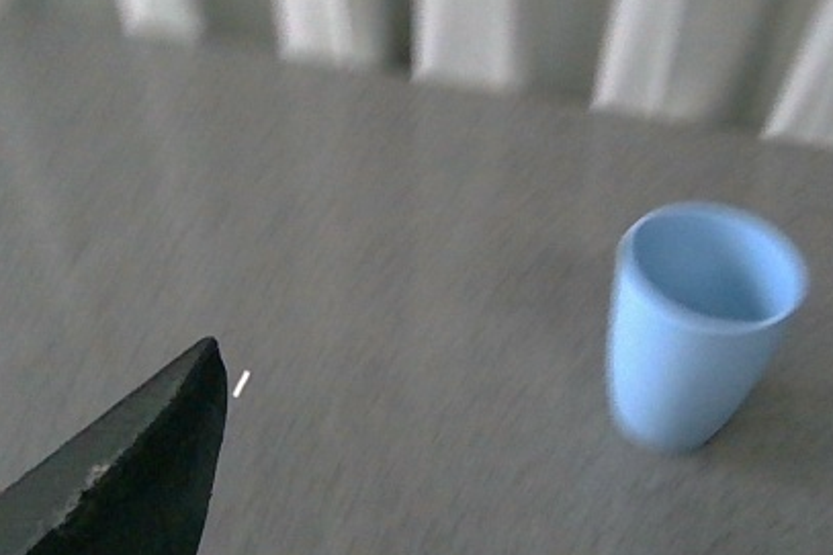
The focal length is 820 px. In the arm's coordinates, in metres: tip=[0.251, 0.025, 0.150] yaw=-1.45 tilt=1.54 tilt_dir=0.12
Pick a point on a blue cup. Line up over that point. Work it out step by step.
Blue cup: at (709, 295)
Spot straight below the gripper: below the picture
Error right in the picture ≈ 0.116 m
Error up in the picture ≈ 0.243 m
Picture right, in the arm's axes = (cos(yaw), sin(yaw)) = (cos(-1.45), sin(-1.45)) = (0.121, -0.993)
Picture up, in the arm's axes = (-sin(yaw), cos(yaw)) = (0.993, 0.121)
Move = error right × picture right + error up × picture up = 0.116 × (0.121, -0.993) + 0.243 × (0.993, 0.121) = (0.255, -0.086) m
Target = tip + move = (0.251, 0.025) + (0.255, -0.086) = (0.506, -0.061) m
Length of the move = √(0.255² + (-0.086)²) = 0.269 m
Lined up to begin with (within 0.02 m)? 0.269 ≥ 0.02, so no
